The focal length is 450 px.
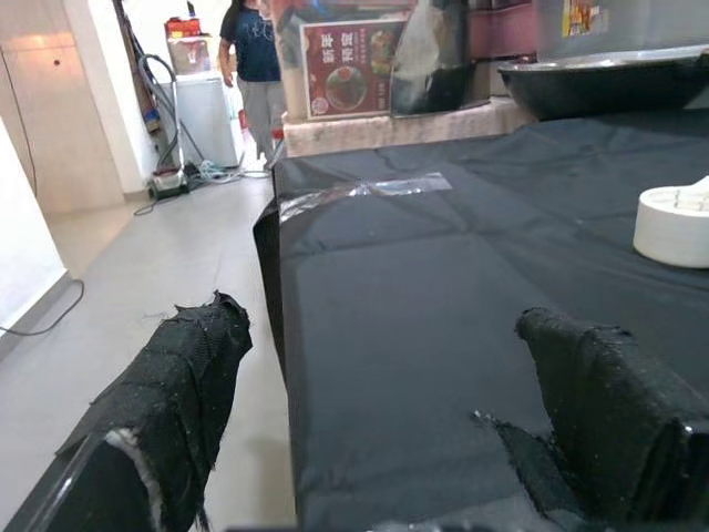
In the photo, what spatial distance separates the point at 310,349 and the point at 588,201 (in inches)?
11.32

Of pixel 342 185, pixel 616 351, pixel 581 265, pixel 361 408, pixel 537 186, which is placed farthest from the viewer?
pixel 342 185

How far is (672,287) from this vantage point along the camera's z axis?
25.4 centimetres

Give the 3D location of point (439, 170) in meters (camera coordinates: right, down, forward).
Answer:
(0.089, -0.107, 0.509)

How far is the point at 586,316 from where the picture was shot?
0.767 ft

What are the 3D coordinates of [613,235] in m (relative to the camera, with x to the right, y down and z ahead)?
(0.179, -0.021, 0.320)

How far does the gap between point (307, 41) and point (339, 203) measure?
2.070 ft

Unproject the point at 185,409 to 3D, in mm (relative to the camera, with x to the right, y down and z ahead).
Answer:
(-28, 23, 71)

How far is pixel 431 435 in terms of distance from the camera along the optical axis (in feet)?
0.57

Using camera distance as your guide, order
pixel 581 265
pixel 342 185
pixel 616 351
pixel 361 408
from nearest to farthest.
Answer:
pixel 616 351 < pixel 361 408 < pixel 581 265 < pixel 342 185

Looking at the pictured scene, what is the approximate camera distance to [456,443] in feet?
0.55

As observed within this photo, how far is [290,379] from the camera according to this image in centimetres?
21.3

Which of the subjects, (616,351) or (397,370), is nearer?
(616,351)

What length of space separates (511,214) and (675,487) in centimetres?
32.9

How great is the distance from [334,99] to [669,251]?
80.5 cm

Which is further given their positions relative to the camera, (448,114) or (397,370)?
(448,114)

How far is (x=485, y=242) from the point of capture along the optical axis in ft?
1.07

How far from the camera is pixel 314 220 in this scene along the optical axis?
0.40m

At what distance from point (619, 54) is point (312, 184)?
534 mm

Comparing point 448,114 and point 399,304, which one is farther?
point 448,114

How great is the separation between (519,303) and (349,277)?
0.346ft

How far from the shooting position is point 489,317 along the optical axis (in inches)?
9.50

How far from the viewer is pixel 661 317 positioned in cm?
22.8
